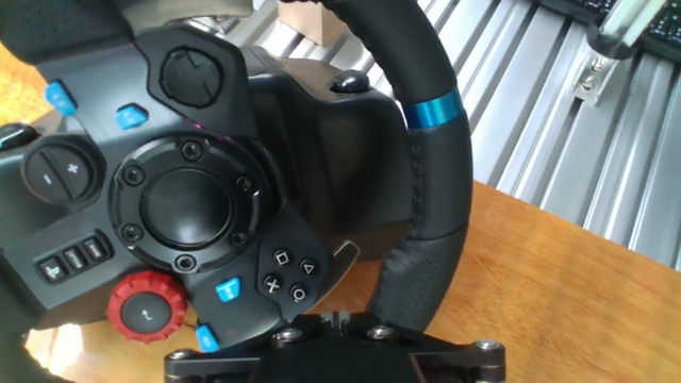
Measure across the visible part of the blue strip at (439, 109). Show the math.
True size ≈ 2.2 cm
Endpoints: (408, 120), (459, 103)
Size in pixels = √((459 - 408)² + (120 - 103)²) = 54 px
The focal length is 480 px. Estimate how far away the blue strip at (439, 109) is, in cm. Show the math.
Distance from the camera = focal length · true size / size in pixels = 480 · 2.2 / 54 = 19.6 cm
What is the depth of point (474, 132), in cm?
45.7
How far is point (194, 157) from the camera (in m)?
0.214
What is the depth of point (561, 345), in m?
0.365
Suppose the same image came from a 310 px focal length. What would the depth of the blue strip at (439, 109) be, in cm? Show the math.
Distance from the camera = focal length · true size / size in pixels = 310 · 2.2 / 54 = 12.6 cm
